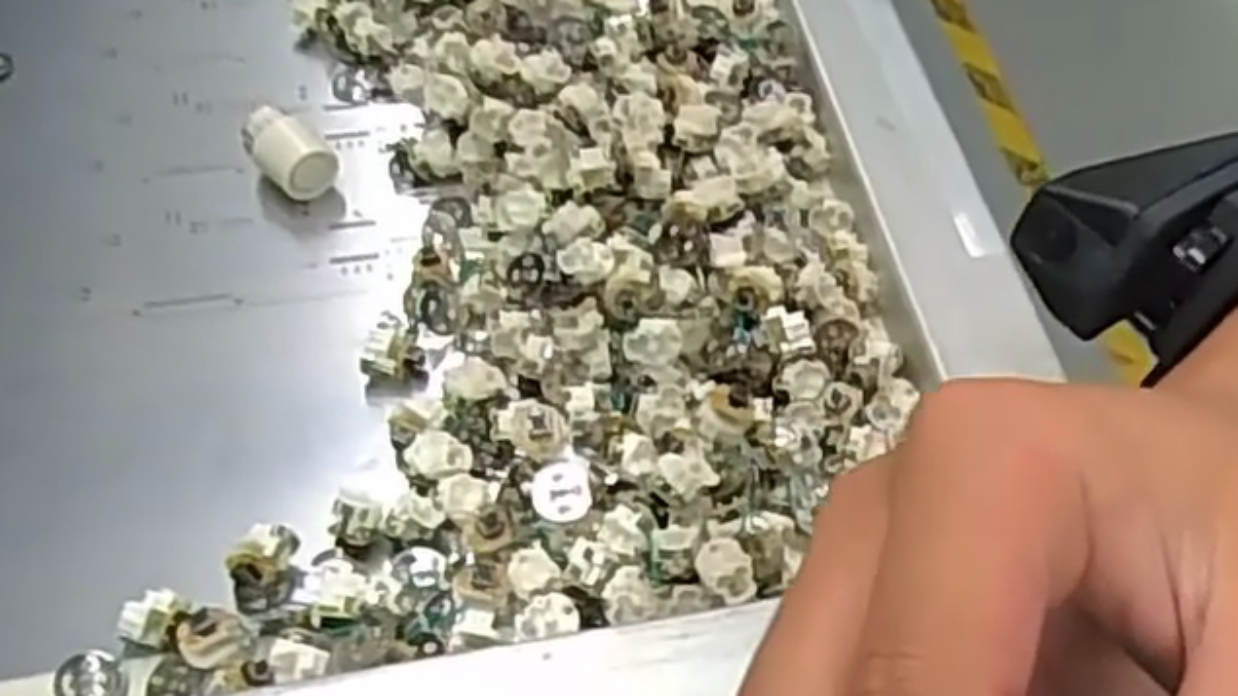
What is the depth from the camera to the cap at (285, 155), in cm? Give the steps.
Edge pixels: (250, 113), (332, 193)
Real size across the line of sight ≈ 3.7 cm
Apparent size = √((332 − 250)² + (193 − 113)²) = 115 px
Focal length ≈ 1250 px
Distance from the camera = focal length × real size / apparent size = 1250 × 3.7 / 115 = 40.2 cm
